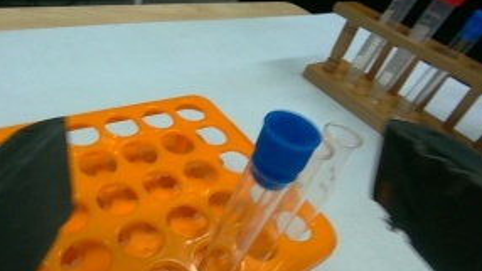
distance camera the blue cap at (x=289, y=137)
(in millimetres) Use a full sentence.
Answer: The blue cap at (x=289, y=137) sits 103 mm from the camera.
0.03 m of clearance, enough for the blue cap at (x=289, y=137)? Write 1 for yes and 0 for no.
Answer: 1
